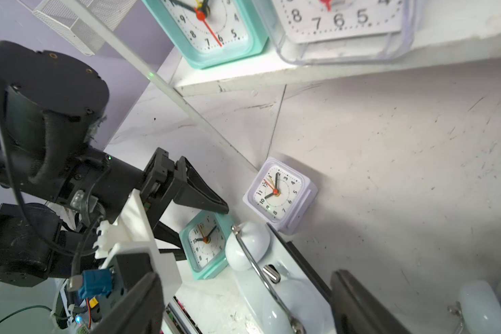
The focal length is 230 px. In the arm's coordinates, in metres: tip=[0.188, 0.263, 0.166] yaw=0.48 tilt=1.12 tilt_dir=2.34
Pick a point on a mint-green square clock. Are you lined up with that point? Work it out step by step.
Mint-green square clock: pixel (204, 235)
Going straight down, the gripper lands at: (291, 293)
Offset right in the image ≈ -0.130 m
Offset up in the image ≈ 0.063 m
Image right, in the arm's axes = (cos(yaw), sin(yaw)) = (cos(0.48), sin(0.48)) = (0.887, 0.462)
Image up, in the arm's axes = (-sin(yaw), cos(yaw)) = (-0.462, 0.887)
Move = offset right × image right + offset up × image up = -0.130 × (0.887, 0.462) + 0.063 × (-0.462, 0.887) = (-0.144, -0.004) m
Goal = tip + move = (0.188, 0.263) + (-0.144, -0.004) = (0.044, 0.259) m
Length of the move = √((-0.144)² + (-0.004)²) = 0.144 m
Lined up (within 0.02 m)? 0.144 ≥ 0.02, so no
